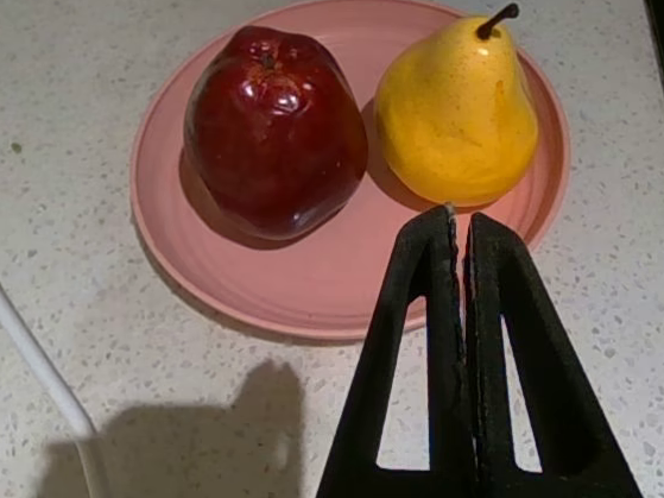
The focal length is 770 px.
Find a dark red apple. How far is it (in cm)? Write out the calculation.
Pixel: (274, 139)
Edges: (221, 52), (331, 216)
Size in the image = sqrt((331 - 221)^2 + (216 - 52)^2) = 197 px
Real size ≈ 7.6 cm
Depth = focal length * real size / size in the image = 770 * 7.6 / 197 = 29.7 cm
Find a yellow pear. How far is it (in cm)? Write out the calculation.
Pixel: (454, 100)
Edges: (376, 124), (530, 98)
Size in the image = sqrt((530 - 376)^2 + (124 - 98)^2) = 156 px
Real size ≈ 6.3 cm
Depth = focal length * real size / size in the image = 770 * 6.3 / 156 = 31.1 cm
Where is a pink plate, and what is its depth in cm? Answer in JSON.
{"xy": [296, 288], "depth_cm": 32.6}
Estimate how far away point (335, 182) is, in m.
0.305
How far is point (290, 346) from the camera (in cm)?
31.8
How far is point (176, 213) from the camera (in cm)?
34.1
